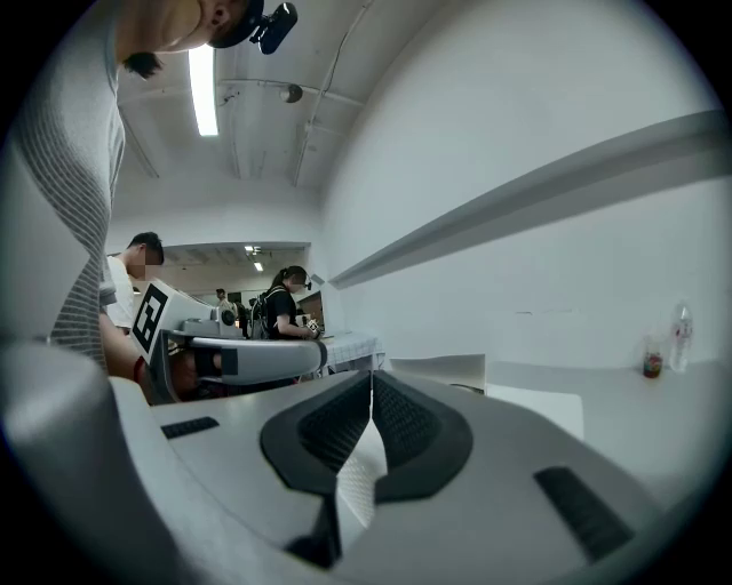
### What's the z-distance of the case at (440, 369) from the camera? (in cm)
Maybe 24.5 cm.

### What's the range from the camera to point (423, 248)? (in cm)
It's about 107.8 cm away.

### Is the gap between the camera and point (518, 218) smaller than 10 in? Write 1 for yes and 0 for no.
0

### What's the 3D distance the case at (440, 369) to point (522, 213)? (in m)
roughly 0.752 m

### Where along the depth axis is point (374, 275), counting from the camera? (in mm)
Point (374, 275) sits about 1660 mm away.

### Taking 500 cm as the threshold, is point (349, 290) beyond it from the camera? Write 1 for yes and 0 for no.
0

